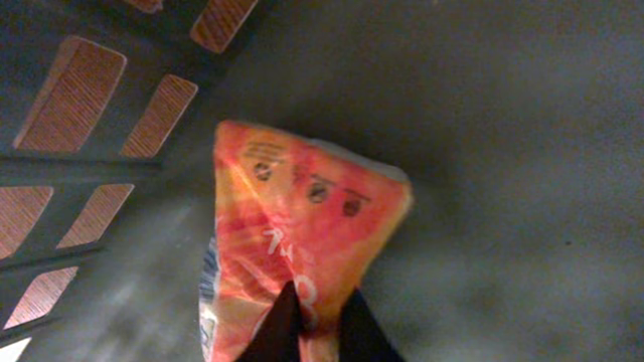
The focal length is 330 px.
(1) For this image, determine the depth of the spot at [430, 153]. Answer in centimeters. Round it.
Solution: ~10 centimeters
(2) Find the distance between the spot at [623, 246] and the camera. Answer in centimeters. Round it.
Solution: ~8 centimeters
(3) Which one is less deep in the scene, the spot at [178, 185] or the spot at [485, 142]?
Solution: the spot at [485, 142]
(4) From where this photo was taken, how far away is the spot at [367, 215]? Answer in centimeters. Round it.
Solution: ~8 centimeters
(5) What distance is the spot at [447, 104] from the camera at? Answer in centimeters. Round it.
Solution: ~9 centimeters
